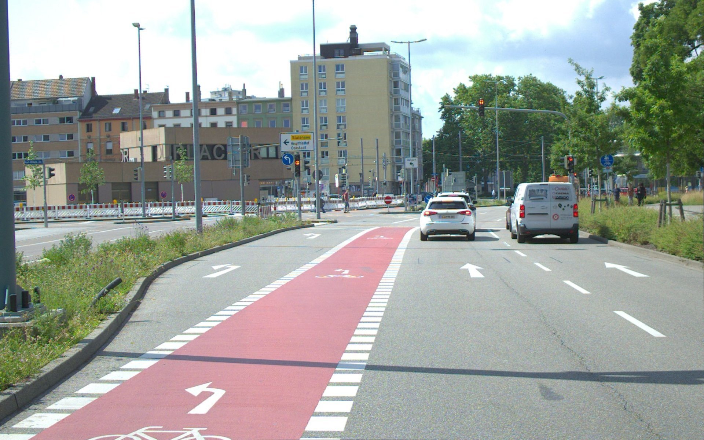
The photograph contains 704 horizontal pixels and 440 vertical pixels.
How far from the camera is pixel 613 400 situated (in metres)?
9.14

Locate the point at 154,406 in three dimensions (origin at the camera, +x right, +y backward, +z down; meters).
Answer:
(-1.38, -8.89, 1.34)

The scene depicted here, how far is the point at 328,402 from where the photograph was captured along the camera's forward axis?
30.2 ft

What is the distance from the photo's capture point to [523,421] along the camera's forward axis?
8253 mm

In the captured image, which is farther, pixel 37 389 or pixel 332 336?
pixel 332 336

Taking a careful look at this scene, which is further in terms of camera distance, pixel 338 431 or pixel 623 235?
pixel 623 235

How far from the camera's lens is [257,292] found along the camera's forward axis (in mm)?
19354

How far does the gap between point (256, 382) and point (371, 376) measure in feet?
3.23

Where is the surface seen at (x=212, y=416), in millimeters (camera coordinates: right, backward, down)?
(-930, -8539, 1357)

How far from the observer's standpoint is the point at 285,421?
840 centimetres

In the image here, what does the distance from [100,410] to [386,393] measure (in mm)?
2169

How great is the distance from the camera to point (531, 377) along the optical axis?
10344mm

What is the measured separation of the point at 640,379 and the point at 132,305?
6851 mm

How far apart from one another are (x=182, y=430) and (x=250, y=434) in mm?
482

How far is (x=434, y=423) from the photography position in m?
8.26

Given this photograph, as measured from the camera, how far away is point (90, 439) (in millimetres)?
7692

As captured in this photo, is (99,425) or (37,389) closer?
(99,425)

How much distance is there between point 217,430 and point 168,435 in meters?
0.31

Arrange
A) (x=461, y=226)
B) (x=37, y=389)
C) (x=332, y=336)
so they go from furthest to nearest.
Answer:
(x=461, y=226) → (x=332, y=336) → (x=37, y=389)

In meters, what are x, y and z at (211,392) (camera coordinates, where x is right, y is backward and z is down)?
(-1.06, -9.60, 1.35)

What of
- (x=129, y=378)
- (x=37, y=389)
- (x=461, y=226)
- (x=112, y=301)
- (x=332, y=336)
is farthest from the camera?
(x=461, y=226)

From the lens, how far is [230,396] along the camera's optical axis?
938cm

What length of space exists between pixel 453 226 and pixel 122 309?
87.2ft
